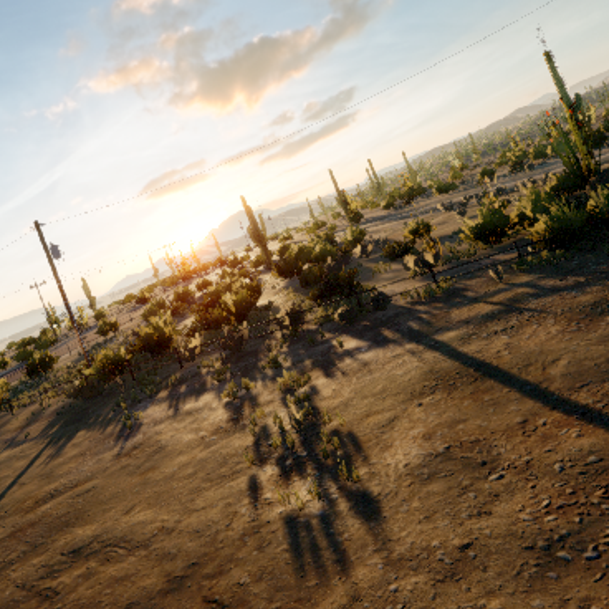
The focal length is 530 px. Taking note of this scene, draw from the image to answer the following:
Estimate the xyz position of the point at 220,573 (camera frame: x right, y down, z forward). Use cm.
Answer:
(-120, 357, 752)

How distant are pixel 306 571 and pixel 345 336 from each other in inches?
433

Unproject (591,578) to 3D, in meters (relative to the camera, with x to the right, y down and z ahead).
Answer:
(2.52, 2.43, 5.65)

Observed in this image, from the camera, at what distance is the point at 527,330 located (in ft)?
41.7

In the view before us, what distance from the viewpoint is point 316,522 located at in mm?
7943

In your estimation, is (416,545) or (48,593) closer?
(416,545)

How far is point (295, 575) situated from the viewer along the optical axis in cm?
703

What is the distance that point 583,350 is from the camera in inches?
418

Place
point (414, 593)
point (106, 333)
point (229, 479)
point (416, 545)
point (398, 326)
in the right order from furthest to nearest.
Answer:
point (106, 333)
point (398, 326)
point (229, 479)
point (416, 545)
point (414, 593)

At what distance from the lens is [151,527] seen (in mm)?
9413

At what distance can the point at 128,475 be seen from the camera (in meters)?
12.3

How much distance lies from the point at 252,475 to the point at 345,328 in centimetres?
939

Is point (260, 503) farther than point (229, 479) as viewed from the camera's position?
No

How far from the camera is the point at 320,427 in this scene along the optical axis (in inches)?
442

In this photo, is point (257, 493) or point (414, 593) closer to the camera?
point (414, 593)

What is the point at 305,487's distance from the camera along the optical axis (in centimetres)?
901

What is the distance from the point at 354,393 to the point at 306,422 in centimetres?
142

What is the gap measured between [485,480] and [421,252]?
876 inches

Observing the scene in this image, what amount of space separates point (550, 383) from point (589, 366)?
70cm

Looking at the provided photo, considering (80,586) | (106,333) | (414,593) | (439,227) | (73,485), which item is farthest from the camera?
(106,333)

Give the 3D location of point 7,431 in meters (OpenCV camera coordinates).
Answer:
(-12.70, 5.39, 21.62)

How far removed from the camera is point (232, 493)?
31.8ft

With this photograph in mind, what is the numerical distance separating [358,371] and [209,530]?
20.3 ft
